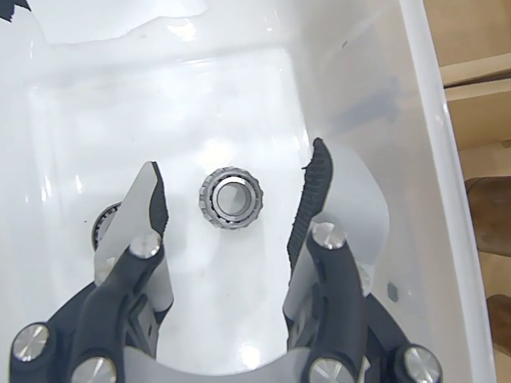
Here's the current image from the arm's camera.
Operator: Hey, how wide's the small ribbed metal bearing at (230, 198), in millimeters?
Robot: roughly 37mm
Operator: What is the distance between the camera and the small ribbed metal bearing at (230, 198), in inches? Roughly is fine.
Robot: roughly 8in
